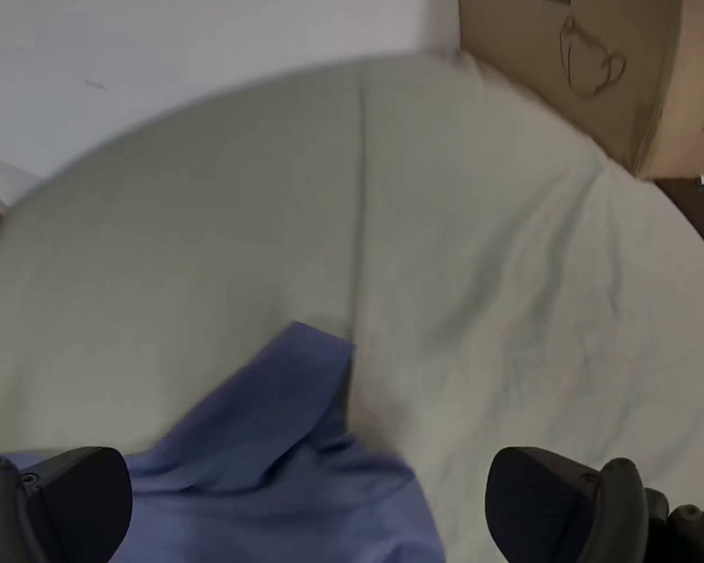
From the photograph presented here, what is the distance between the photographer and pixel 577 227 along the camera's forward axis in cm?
26.9

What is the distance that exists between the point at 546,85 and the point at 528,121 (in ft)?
0.50

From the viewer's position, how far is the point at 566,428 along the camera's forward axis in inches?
6.67

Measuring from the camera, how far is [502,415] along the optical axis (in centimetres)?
18.1

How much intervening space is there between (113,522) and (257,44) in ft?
2.77

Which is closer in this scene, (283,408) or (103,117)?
(283,408)

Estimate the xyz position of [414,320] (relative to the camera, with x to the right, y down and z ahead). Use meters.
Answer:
(0.045, 0.027, 0.228)

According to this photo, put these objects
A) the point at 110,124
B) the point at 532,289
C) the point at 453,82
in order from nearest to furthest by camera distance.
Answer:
the point at 532,289 < the point at 453,82 < the point at 110,124

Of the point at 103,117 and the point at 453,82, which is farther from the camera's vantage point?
the point at 103,117

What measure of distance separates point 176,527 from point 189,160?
469mm

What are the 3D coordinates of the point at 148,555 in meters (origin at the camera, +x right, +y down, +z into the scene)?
(-0.129, 0.185, 0.130)

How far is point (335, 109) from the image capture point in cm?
45.8

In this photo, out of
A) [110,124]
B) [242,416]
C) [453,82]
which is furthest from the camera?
[110,124]

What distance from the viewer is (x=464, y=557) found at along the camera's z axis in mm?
132

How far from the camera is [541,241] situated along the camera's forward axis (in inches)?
10.27

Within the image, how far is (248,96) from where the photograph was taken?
568 mm

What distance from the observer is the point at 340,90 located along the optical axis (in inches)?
20.03

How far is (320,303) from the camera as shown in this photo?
244 mm

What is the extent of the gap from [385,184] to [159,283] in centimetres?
25.0

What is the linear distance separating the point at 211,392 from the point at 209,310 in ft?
0.24

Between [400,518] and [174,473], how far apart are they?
0.15 m

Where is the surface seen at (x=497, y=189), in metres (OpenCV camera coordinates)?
(0.151, -0.095, 0.306)

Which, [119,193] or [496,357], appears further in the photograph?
[119,193]
